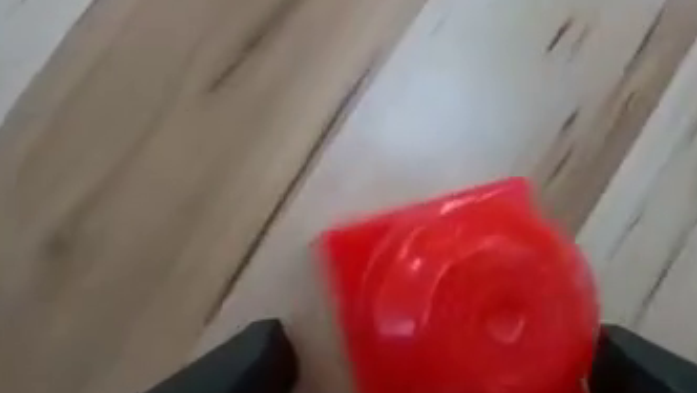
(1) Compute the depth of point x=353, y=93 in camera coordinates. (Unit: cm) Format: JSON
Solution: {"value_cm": 10.5}
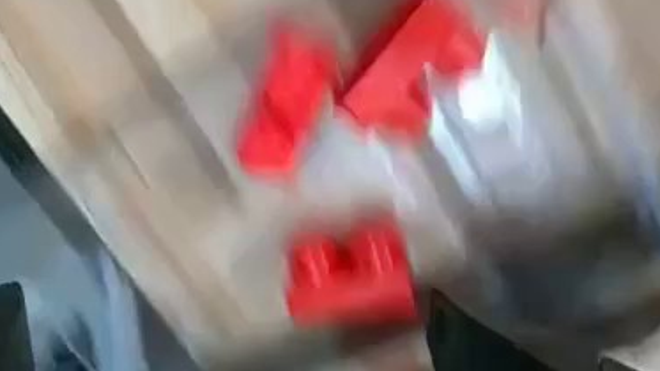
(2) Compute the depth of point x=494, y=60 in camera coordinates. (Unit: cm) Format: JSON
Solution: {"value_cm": 28.1}
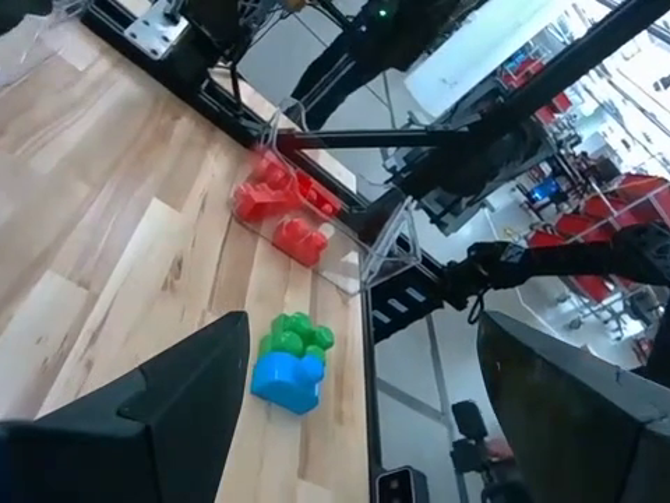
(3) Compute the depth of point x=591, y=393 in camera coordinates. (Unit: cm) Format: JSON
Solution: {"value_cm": 6.9}
